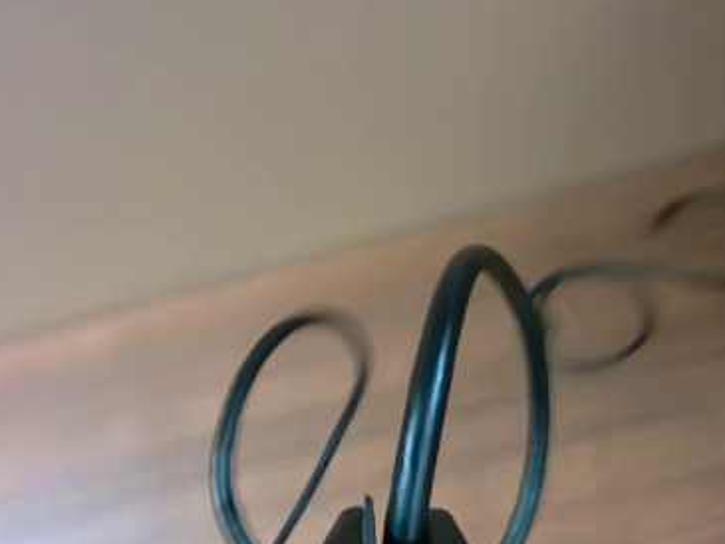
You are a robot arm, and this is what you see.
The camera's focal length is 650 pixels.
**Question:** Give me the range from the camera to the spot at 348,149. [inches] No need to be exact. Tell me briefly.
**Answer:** From the viewpoint of this photo, the spot at 348,149 is 25 inches away.

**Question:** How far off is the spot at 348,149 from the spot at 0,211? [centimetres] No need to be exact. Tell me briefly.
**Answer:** The spot at 348,149 lies at a distance from the spot at 0,211 of about 33 centimetres.

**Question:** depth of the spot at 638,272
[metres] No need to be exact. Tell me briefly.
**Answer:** Relative to the camera, the spot at 638,272 sits at a depth of 0.61 metres.

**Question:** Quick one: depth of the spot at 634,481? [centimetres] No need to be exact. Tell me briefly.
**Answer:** From where the picture was taken, the spot at 634,481 is about 49 centimetres away.

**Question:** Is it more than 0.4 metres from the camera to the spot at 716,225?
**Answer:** Yes.

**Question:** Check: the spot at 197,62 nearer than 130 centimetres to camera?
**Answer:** Yes.

